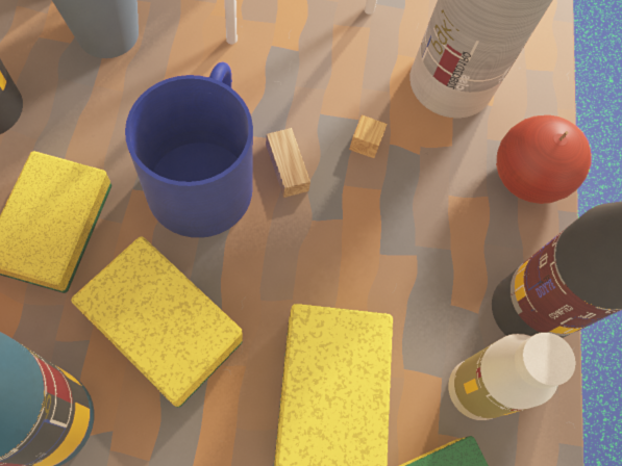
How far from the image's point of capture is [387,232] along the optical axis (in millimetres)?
532

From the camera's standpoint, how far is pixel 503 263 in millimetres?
531

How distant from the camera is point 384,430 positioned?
0.437 meters

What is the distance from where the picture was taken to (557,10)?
0.630 m

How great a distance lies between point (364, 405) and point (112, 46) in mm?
362

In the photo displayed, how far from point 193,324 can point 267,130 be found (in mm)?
188

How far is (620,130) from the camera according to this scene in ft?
5.429

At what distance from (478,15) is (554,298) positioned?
7.91 inches

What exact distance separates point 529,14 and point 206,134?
0.840 feet

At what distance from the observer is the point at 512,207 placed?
1.804ft

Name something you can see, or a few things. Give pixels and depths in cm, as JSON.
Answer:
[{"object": "sponge", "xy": [158, 320], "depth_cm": 45.3}, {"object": "mug", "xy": [191, 149], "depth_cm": 54.0}, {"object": "block", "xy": [288, 162], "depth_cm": 52.7}]

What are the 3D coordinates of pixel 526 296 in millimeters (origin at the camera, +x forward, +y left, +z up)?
(454, -147, -44)

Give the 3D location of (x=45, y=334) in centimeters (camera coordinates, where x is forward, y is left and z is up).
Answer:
(47.8, 19.8, -7.6)

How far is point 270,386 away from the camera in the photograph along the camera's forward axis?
479 millimetres

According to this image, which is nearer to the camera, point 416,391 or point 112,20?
point 416,391

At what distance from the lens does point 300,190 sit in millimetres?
533
